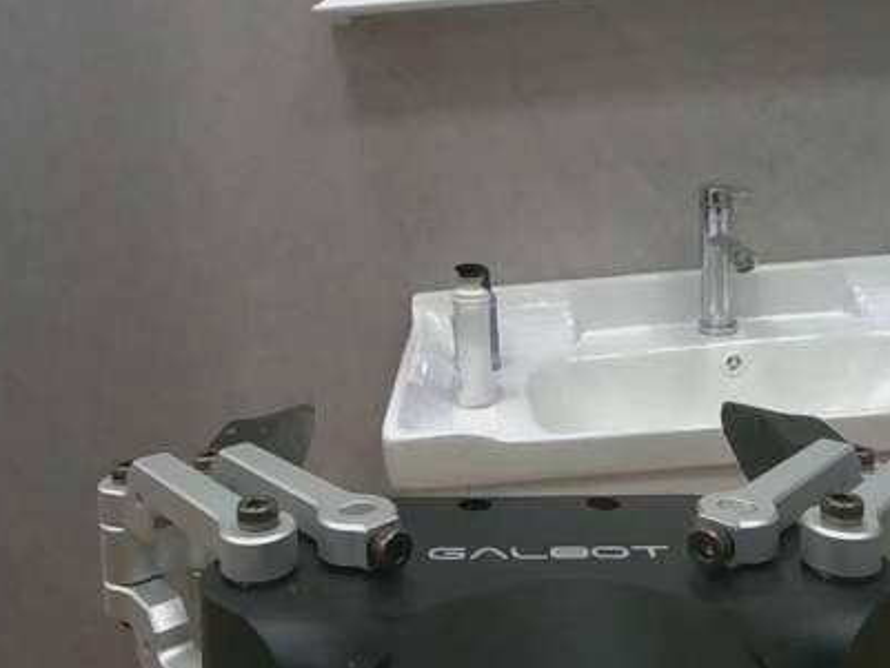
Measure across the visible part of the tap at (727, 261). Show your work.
Physical size ≈ 19.2 cm
Edges: (727, 185), (727, 334)
Size in the image = 334 - 185 = 149 px
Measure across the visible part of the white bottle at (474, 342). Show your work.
Physical size ≈ 13.1 cm
Edges: (470, 280), (479, 406)
Size in the image = √((479 - 470)² + (406 - 280)²) = 126 px
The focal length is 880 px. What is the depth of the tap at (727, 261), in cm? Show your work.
Distance from the camera = focal length · physical size / size in the image = 880 · 19.2 / 149 = 113.4 cm
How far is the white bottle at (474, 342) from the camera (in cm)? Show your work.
Distance from the camera = focal length · physical size / size in the image = 880 · 13.1 / 126 = 91.5 cm
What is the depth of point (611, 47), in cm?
114.3
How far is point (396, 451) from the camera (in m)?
0.736
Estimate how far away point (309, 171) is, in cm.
116.0
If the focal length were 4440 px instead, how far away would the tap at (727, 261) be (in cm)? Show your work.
Distance from the camera = focal length · physical size / size in the image = 4440 · 19.2 / 149 = 572.1 cm
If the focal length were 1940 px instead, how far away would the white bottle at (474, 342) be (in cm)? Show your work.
Distance from the camera = focal length · physical size / size in the image = 1940 · 13.1 / 126 = 201.7 cm
